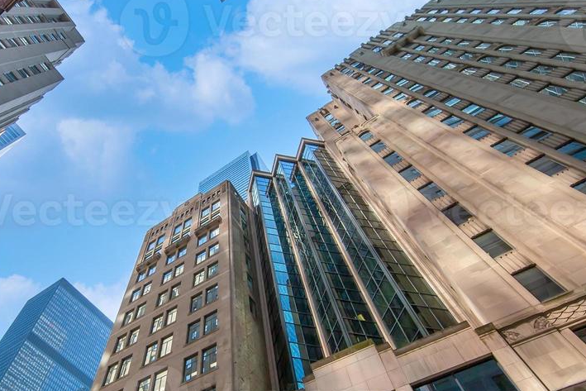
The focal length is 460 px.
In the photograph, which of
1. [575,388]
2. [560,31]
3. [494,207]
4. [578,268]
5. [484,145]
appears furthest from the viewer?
[560,31]

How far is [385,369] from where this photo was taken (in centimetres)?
2205

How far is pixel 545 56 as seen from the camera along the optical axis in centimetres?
4311

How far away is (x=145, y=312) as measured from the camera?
39086 millimetres

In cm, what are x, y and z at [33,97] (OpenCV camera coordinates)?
(-3512, -1316, 5840)

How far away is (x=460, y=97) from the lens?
4316cm

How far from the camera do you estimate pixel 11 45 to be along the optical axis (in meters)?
51.6

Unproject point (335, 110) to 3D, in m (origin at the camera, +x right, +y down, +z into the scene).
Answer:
(4.73, -11.05, 65.70)

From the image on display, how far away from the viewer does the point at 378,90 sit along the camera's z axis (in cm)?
5545

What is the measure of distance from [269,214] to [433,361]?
36322 millimetres

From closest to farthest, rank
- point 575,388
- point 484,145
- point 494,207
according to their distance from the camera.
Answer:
point 575,388
point 494,207
point 484,145

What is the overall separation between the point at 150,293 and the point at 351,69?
4511 cm

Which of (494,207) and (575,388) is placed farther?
(494,207)

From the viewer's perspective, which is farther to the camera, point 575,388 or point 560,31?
point 560,31

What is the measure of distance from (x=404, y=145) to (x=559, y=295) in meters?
21.2

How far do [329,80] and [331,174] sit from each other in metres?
18.3

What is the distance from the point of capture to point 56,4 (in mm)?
75607

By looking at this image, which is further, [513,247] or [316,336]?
[316,336]

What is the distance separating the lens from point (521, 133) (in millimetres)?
34560

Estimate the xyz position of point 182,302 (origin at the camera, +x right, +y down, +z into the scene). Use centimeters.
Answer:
(-958, 907, 3742)

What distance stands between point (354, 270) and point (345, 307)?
12.5ft

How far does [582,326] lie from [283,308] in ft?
75.6

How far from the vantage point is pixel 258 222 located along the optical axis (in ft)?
192
